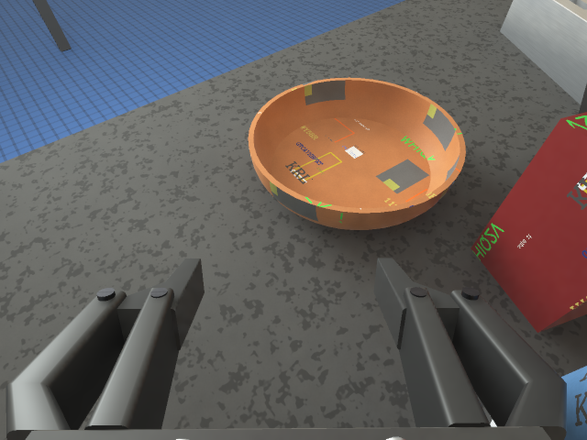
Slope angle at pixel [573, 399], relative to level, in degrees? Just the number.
90

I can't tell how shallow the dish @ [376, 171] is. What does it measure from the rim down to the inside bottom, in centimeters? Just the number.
2.4

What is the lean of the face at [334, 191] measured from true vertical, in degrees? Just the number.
90

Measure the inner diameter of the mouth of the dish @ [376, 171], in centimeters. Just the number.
11.7

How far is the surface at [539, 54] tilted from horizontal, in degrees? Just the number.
90

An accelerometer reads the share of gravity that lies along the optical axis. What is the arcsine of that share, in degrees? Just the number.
51

